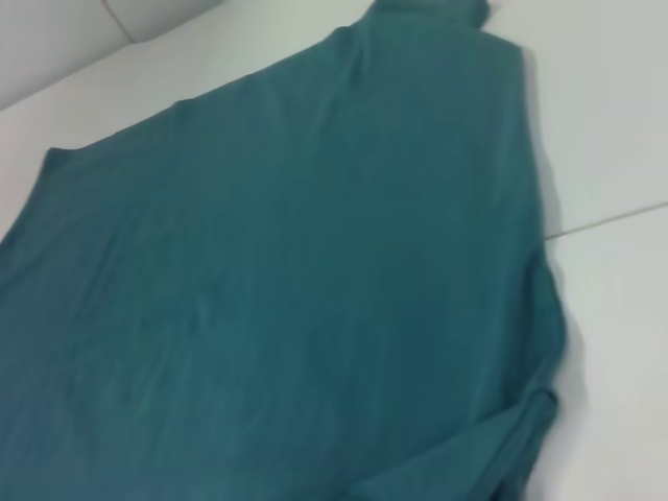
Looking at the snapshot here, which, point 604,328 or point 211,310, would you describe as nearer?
point 604,328

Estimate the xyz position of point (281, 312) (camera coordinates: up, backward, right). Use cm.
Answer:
(-3.7, -39.1, -3.6)

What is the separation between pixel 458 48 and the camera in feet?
1.602

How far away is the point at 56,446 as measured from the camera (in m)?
0.406

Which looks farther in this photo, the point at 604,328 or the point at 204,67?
the point at 204,67

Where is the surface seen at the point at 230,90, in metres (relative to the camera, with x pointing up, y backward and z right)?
(0.167, -0.650, -0.112)

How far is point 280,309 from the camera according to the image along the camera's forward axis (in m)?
0.394

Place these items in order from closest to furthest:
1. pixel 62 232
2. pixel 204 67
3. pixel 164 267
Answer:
pixel 164 267 → pixel 62 232 → pixel 204 67

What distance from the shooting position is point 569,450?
256 millimetres

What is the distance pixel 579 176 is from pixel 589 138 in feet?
0.104

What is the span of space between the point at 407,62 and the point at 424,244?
204 mm

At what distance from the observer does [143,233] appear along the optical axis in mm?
540

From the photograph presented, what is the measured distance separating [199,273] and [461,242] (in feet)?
0.656

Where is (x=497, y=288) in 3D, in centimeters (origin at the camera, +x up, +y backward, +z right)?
(-1.8, -32.4, 8.1)

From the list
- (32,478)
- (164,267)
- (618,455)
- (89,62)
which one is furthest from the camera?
(89,62)

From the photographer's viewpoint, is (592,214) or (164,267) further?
(164,267)

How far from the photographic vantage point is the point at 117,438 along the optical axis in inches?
15.10

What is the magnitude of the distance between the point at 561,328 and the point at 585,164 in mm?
113

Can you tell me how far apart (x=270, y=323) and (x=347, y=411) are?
9.3 cm

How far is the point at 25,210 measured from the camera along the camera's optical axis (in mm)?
689

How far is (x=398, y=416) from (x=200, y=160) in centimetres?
35.6

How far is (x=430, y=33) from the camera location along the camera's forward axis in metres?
0.519

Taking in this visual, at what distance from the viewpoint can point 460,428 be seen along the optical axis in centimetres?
28.0
